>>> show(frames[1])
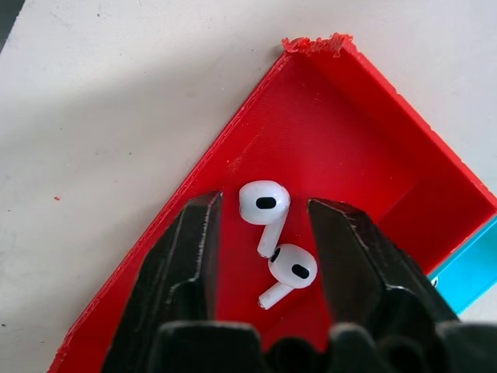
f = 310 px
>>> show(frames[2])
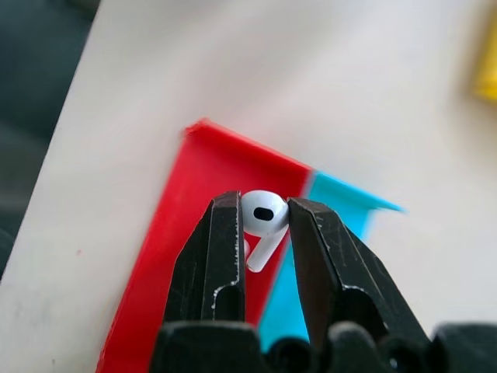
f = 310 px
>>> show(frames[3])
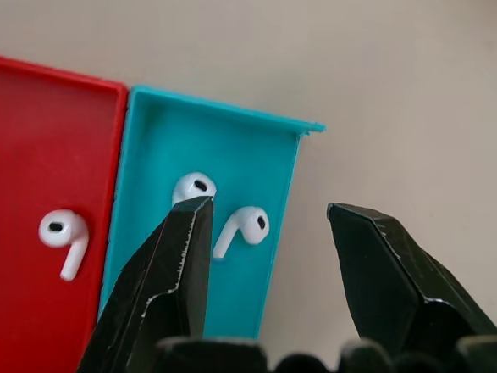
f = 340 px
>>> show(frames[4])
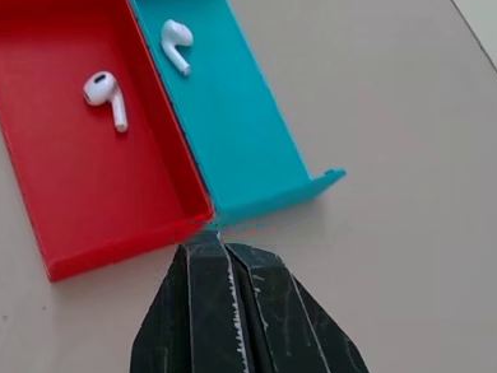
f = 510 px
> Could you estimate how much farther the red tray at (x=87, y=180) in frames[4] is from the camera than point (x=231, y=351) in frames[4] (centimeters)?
about 17.9 cm
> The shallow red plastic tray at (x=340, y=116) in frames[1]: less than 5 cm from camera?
no
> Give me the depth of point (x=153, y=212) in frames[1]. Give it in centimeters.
about 11.2 cm
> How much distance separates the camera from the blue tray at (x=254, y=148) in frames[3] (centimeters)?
about 15.4 cm
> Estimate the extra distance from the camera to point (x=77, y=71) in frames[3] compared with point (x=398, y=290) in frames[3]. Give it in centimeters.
about 7.2 cm
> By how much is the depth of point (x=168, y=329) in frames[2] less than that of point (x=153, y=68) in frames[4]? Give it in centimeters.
20.0 cm
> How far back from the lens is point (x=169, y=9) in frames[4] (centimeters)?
about 30.1 cm
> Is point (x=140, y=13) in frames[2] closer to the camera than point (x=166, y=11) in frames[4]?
yes
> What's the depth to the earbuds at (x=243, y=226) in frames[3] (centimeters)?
about 15.3 cm
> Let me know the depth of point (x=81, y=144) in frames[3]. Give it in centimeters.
about 14.0 cm
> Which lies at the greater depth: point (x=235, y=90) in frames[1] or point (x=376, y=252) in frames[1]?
point (x=235, y=90) in frames[1]
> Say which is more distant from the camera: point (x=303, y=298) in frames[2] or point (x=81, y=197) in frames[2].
point (x=81, y=197) in frames[2]
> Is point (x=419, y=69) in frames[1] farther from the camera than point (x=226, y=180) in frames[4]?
no
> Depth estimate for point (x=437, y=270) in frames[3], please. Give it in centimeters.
about 6.6 cm
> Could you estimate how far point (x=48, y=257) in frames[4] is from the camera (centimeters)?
about 21.8 cm
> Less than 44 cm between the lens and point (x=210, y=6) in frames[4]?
yes
